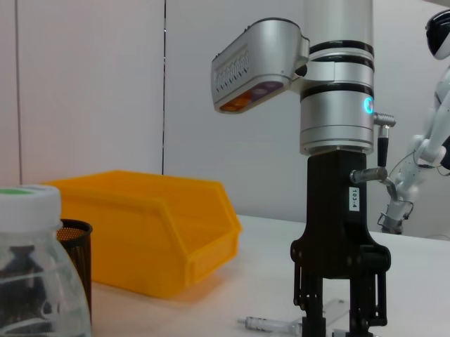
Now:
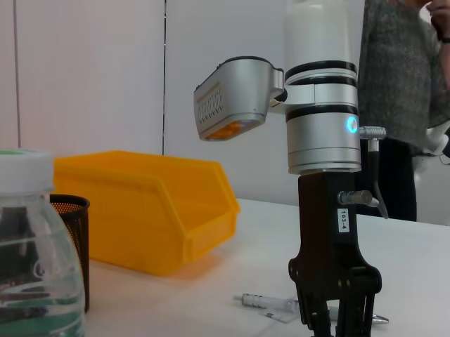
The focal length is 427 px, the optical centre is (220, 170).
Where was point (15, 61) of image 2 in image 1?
[17, 85]
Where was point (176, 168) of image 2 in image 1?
[177, 188]
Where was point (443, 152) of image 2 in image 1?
[441, 164]
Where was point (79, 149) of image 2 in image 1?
[80, 170]
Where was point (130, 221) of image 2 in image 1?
[132, 244]
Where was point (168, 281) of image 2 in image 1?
[171, 304]
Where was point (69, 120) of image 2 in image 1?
[70, 141]
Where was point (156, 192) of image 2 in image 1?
[158, 215]
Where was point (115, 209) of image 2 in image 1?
[117, 232]
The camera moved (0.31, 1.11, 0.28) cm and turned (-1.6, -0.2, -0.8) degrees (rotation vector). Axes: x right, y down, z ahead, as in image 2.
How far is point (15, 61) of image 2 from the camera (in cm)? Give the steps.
Match in image 1: (17, 85)
Lens distortion: small
With the camera's turn undone = (17, 85) rotated by (1.6, 0.2, 0.8) degrees = (19, 70)
Parallax in y = 70 - 61 = 9 px, too small to triangulate
Depth ≈ 57.5 cm
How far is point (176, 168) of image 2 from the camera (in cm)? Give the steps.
Match in image 1: (177, 188)
Lens distortion: small
With the camera's turn undone = (177, 188) rotated by (1.6, 0.2, 0.8) degrees = (178, 175)
Parallax in y = 175 - 168 = 7 px, too small to triangulate
Depth ≈ 59.9 cm
